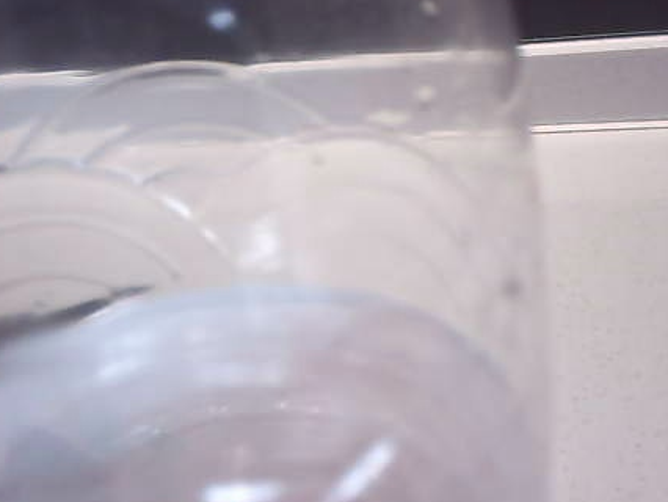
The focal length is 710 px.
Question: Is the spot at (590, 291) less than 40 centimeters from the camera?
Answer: Yes

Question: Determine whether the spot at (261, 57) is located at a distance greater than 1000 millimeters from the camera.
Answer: No

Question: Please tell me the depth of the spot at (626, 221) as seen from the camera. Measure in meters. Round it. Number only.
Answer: 0.37

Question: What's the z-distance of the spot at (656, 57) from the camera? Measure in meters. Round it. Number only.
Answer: 0.45

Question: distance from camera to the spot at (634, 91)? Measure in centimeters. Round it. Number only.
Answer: 47

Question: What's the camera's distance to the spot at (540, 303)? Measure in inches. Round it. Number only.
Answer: 12

